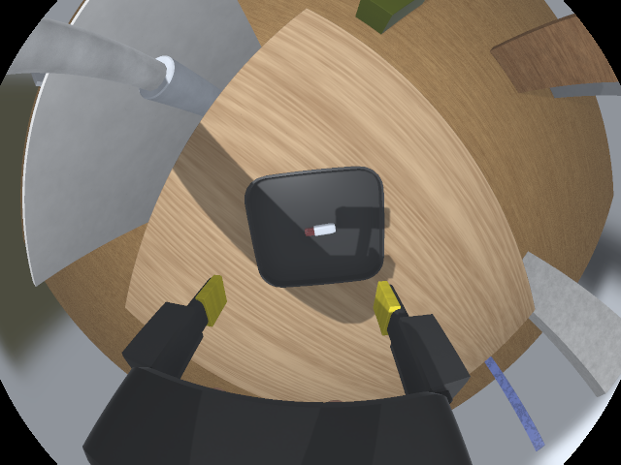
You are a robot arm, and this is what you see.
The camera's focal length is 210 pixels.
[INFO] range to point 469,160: 30 cm
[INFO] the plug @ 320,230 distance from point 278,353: 33 cm
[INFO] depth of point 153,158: 54 cm
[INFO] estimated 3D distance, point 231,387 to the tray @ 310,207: 264 cm
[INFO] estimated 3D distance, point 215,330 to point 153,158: 57 cm
